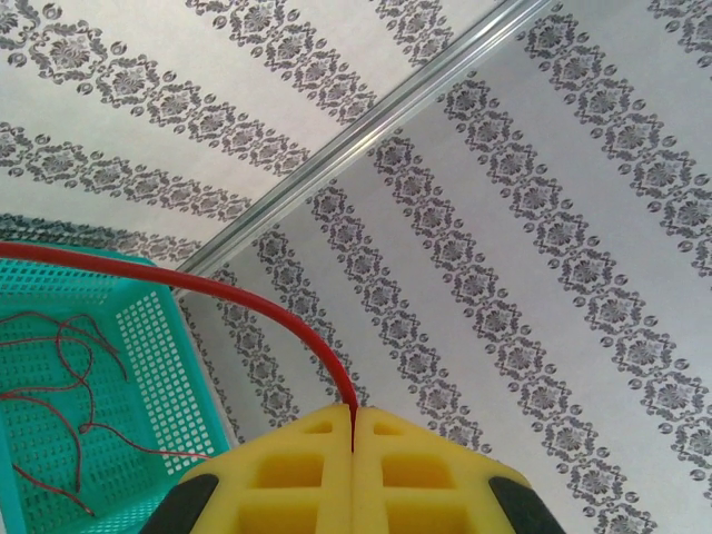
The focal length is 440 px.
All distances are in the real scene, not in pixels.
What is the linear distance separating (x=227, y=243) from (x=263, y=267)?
79mm

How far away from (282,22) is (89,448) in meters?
0.556

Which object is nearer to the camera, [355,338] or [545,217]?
[545,217]

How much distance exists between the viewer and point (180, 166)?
0.592 meters

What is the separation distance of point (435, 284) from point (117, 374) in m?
0.483

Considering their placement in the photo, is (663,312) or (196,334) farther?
(196,334)

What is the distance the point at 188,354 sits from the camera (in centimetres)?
62.3

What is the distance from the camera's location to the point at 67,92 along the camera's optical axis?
41.7cm

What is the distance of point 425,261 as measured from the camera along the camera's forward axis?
0.666m

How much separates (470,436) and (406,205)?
35.6 cm

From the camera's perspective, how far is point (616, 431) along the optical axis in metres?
0.552

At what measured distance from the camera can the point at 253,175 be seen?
69.1cm

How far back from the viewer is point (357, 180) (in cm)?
71.8

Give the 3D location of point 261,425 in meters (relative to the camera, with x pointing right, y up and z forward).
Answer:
(-0.156, -0.279, 0.788)

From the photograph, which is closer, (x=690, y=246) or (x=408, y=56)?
(x=690, y=246)

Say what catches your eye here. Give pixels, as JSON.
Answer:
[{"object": "red cable", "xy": [255, 300]}]

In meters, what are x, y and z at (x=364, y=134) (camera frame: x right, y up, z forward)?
(0.025, 0.215, 0.688)

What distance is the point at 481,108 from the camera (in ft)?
2.079
